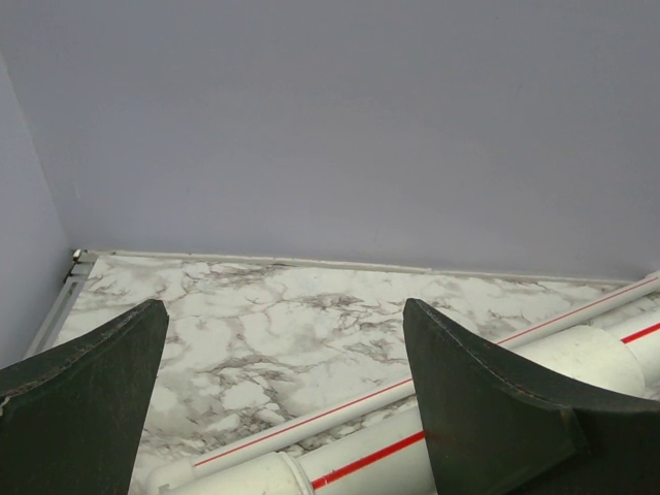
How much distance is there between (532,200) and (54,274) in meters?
0.762

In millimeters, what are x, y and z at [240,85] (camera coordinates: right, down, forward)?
(-116, -210, 572)

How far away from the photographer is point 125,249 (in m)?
0.740

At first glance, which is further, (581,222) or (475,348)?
(581,222)

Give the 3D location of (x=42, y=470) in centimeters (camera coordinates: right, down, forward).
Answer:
(-5.0, 3.9, 7.4)

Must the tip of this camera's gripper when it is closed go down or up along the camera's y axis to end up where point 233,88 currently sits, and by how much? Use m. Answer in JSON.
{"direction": "up", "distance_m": 0.227}

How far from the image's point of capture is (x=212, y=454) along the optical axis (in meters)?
0.470

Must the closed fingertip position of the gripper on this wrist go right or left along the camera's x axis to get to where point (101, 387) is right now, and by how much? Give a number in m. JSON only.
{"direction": "left", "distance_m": 0.036}

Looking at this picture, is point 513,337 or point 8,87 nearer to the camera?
point 8,87

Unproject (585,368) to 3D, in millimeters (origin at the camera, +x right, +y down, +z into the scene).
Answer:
(84, 40, 150)

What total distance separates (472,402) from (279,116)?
56.0 cm

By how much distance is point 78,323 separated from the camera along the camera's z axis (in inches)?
23.77

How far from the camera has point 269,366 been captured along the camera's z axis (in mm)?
592

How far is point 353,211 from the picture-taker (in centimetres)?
71.1

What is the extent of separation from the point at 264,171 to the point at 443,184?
0.885ft

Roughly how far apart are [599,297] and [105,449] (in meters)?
0.827

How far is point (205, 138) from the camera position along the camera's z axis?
618 millimetres

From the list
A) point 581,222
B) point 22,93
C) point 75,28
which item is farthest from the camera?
point 581,222

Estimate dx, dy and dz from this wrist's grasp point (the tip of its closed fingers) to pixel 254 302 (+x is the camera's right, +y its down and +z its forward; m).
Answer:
(-0.101, 0.064, 0.528)

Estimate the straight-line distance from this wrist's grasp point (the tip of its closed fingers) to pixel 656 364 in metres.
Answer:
0.137

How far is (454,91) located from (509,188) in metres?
0.189

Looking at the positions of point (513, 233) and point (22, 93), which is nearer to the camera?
point (22, 93)

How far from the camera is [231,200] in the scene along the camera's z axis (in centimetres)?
68.8

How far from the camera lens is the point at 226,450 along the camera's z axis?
47.4 centimetres

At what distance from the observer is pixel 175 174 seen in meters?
0.653

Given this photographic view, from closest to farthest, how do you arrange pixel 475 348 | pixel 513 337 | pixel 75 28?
pixel 475 348
pixel 75 28
pixel 513 337

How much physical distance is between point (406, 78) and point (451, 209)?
0.227 m
